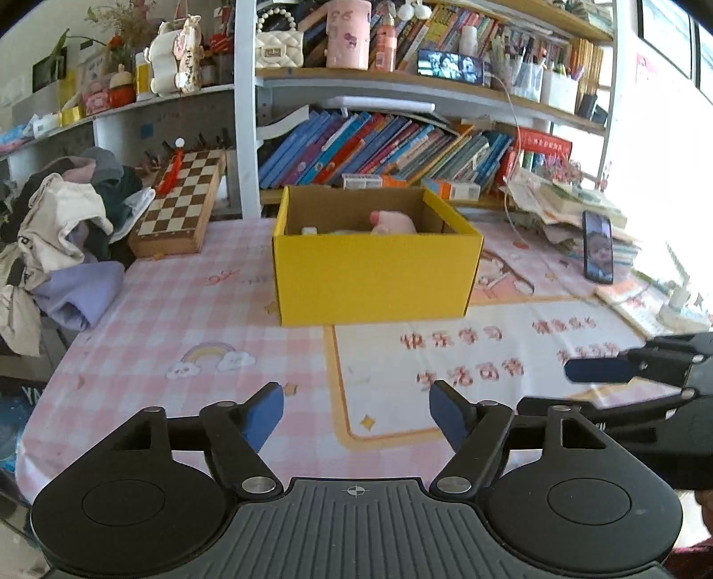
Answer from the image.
Q1. Figure out whether the point at 84,340 or the point at 137,198 is nearer the camera.
A1. the point at 84,340

Q2. Figure out whether the point at 342,250 or the point at 551,276 is nearer the camera.
A2. the point at 342,250

Q3. Figure out whether the point at 256,55 or the point at 237,511 is nearer the camera.
A3. the point at 237,511

Q4. i need the depth for the point at 540,122
A4. 88.8 centimetres

Q5. Checking: how far is the point at 540,122 from the point at 256,55?
A5. 92.3 centimetres

Q6. What's the as-the-crow-flies distance from the point at 237,511 to the point at 84,340?
A6. 46.5 centimetres

